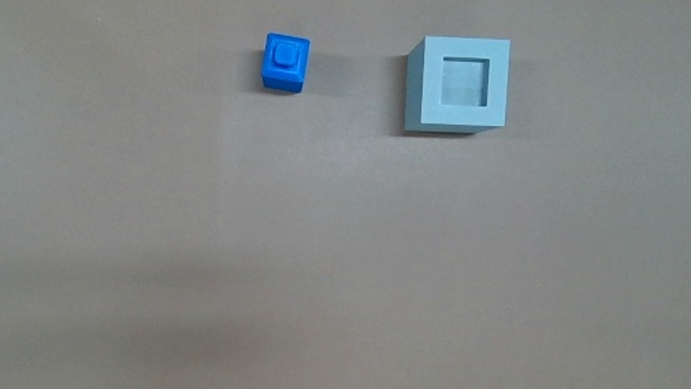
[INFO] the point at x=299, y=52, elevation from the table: 6.5 cm
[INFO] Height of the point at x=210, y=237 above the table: 0.0 cm
